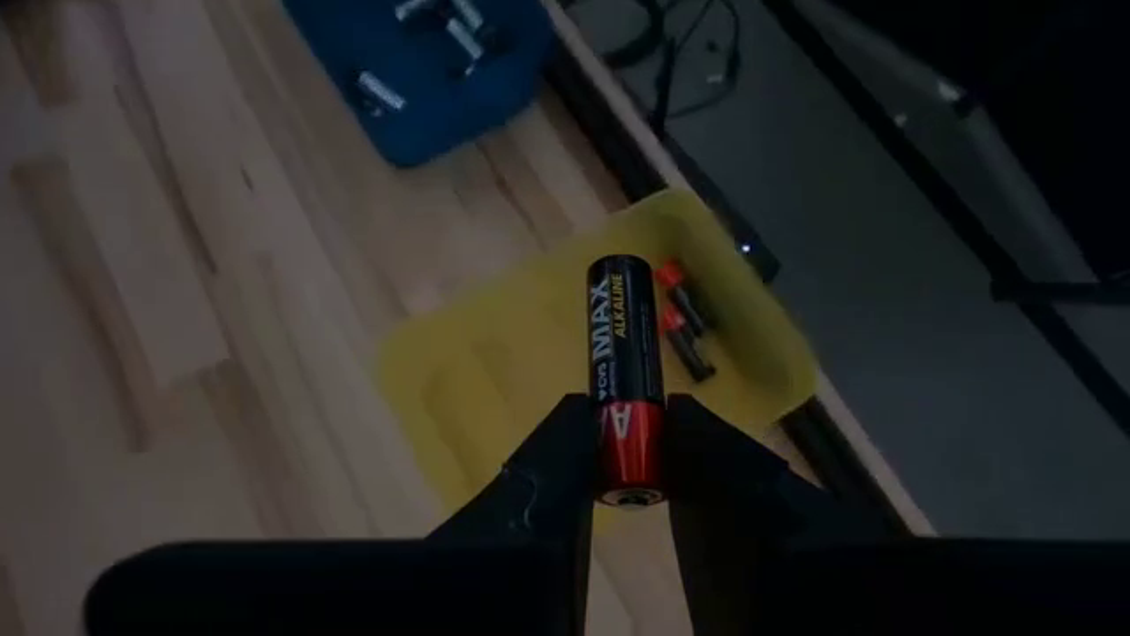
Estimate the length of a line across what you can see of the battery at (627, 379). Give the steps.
Physical span: about 1.3 cm
Endpoints: (590, 381), (662, 379)
Apparent span = sqrt((662 - 590)^2 + (381 - 379)^2) = 72 px
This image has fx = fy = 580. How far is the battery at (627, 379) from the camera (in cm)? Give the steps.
Distance = focal length * physical span / apparent span = 580 * 1.3 / 72 = 10.5 cm
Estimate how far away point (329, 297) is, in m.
0.34
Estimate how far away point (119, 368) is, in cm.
31.5
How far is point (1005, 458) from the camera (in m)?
1.21
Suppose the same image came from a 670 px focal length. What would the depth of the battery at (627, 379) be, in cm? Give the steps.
Distance = focal length * physical span / apparent span = 670 * 1.3 / 72 = 12.1 cm
